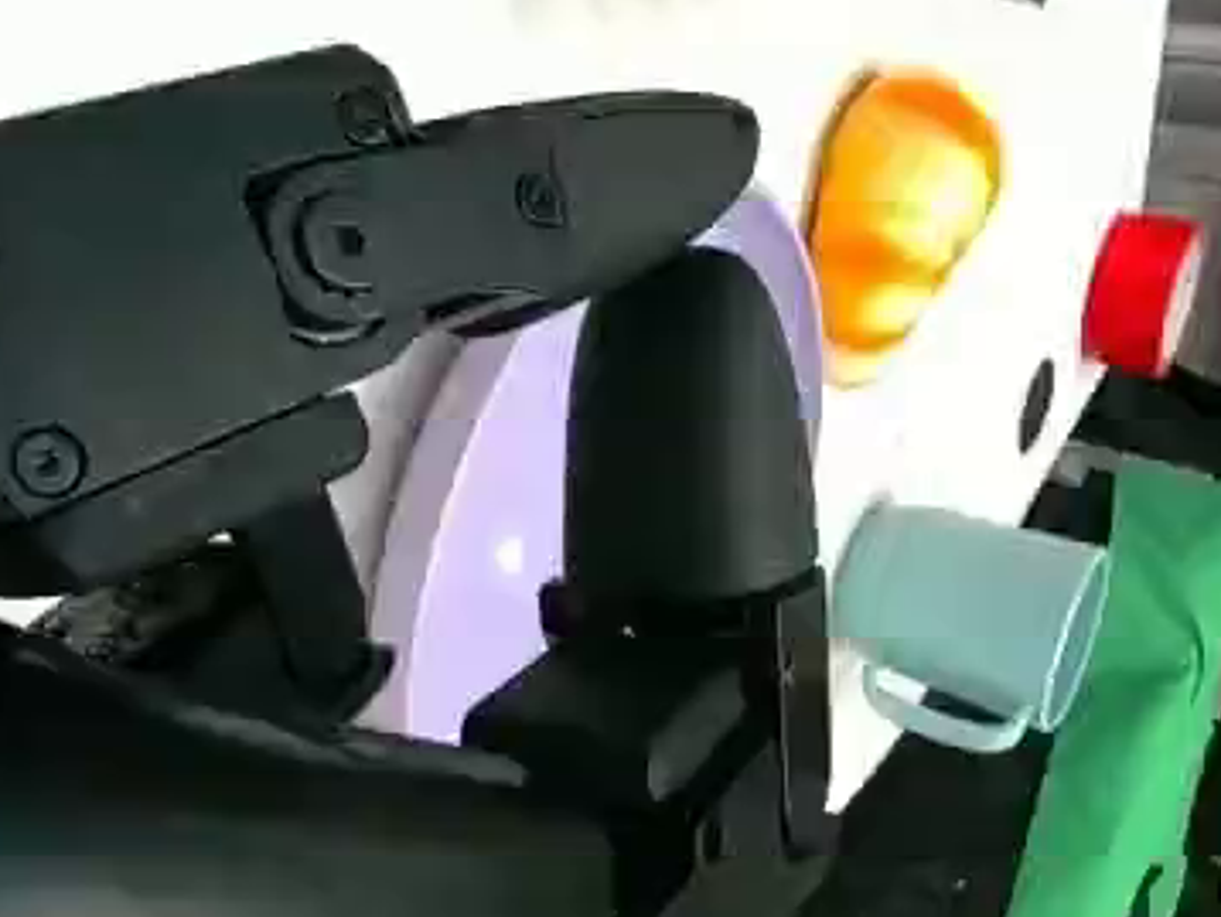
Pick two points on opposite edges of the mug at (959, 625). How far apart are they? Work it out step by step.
True size ≈ 9.1 cm
Endpoints: (934, 736), (984, 520)
Size in the image = √((984 - 934)² + (736 - 520)²) = 222 px
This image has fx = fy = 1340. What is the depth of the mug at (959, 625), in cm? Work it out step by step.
Depth = focal length × true size / size in the image = 1340 × 9.1 / 222 = 54.9 cm
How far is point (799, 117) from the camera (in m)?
0.40
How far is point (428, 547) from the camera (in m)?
0.26
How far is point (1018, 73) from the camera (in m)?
0.56
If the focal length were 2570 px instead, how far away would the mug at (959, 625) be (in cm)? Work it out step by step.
Depth = focal length × true size / size in the image = 2570 × 9.1 / 222 = 105.3 cm
